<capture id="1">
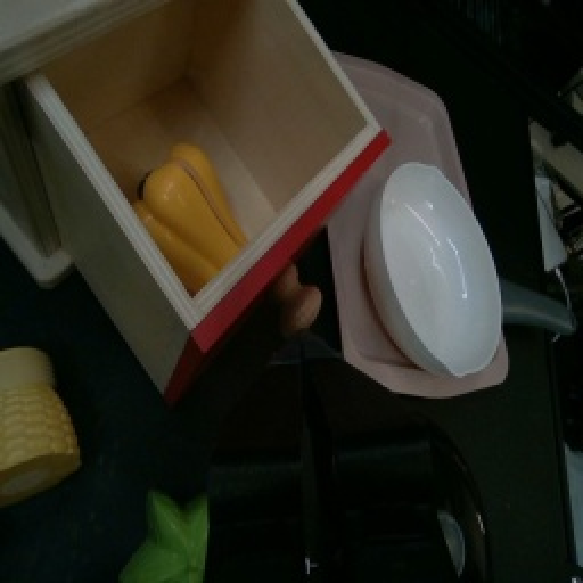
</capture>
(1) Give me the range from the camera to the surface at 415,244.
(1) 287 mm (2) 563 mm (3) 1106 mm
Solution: 1
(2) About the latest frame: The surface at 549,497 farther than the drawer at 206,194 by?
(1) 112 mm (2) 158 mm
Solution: 1
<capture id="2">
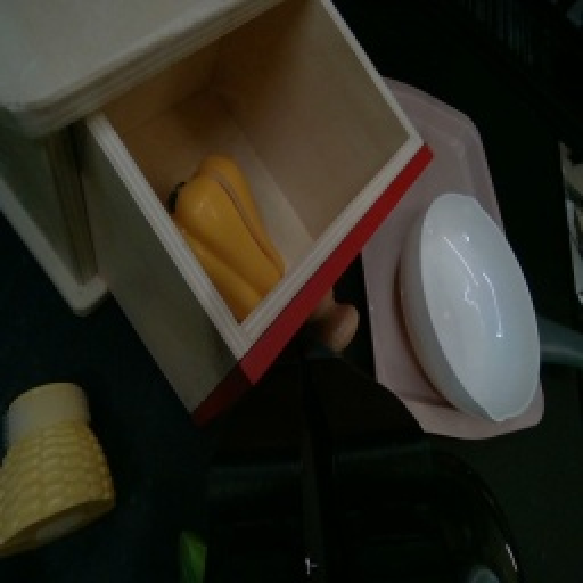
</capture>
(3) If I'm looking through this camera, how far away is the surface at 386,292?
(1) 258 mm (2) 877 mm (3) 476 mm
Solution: 1
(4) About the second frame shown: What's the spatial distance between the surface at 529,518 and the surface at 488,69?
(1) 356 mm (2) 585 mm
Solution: 1
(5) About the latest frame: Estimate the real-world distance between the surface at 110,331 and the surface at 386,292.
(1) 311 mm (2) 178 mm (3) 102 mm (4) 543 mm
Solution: 2
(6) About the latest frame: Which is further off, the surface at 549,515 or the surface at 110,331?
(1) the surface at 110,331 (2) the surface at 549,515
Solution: 2
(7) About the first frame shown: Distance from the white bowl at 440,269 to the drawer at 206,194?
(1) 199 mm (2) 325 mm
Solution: 1
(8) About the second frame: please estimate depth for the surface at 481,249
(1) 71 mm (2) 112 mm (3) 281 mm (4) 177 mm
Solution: 3
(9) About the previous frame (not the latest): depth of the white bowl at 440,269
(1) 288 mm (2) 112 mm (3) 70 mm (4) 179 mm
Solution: 1
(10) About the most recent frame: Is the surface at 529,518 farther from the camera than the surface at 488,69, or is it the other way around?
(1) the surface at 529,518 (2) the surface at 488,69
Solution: 2
